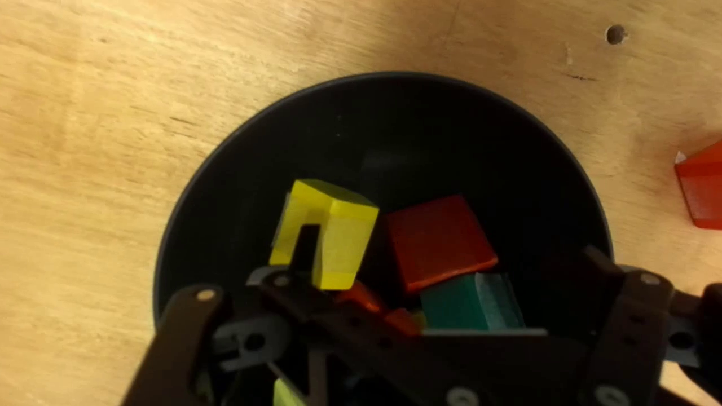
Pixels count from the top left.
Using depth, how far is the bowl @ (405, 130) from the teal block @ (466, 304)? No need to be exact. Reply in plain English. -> Looks like 80 millimeters.
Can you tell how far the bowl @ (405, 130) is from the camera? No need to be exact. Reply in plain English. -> 185 millimeters, roughly.
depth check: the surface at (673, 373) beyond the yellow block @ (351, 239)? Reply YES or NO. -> YES
